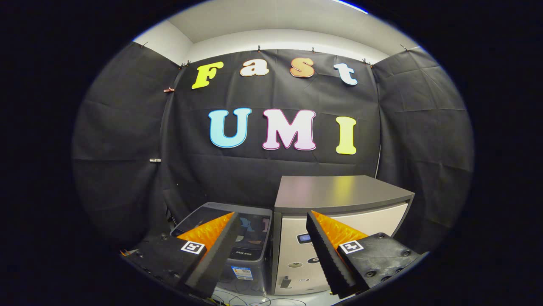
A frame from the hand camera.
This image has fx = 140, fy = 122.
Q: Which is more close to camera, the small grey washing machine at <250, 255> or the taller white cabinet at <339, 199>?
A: The taller white cabinet.
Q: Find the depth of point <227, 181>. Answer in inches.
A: ~37.0 in.
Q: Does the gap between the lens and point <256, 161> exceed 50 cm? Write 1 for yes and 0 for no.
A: 1
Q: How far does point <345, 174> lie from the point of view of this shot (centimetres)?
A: ~90.4 cm.
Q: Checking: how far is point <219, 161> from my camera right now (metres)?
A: ~0.932 m.
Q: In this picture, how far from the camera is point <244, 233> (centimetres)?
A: ~49.5 cm.
